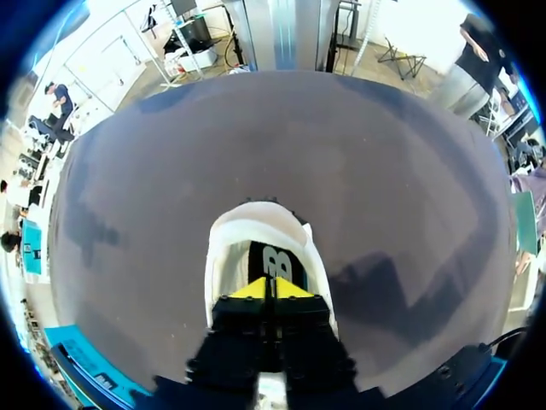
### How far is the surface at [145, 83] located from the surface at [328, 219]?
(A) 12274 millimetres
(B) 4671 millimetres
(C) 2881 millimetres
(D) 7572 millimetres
C

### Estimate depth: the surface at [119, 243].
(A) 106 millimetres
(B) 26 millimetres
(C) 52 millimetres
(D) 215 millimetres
D

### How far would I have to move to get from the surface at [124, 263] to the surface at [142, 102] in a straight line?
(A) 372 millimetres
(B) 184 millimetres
A

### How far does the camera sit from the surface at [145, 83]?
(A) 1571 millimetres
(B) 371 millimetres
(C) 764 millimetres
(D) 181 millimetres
A

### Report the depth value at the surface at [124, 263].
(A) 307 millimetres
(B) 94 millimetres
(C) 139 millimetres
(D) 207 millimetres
D

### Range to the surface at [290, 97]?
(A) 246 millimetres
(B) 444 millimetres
A

